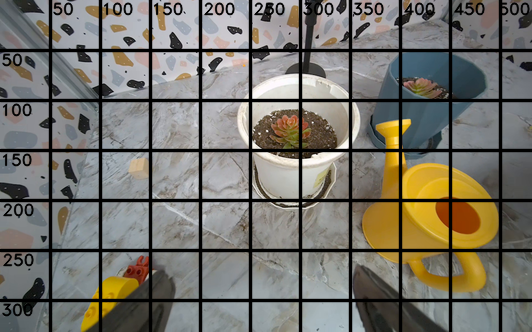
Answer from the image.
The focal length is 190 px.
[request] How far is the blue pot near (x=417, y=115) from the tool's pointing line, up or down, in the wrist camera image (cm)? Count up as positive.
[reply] 3.2
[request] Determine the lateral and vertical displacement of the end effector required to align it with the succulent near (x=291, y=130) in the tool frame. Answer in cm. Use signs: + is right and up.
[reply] 4.3, 1.5
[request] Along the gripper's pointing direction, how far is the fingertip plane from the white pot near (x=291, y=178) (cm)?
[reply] 17.2
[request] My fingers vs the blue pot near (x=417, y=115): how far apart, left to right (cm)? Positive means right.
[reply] 24.5
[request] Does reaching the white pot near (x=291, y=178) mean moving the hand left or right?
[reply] right
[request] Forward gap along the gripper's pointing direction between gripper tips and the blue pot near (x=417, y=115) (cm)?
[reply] 23.9
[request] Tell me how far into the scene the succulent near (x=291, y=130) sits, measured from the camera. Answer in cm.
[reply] 28.2
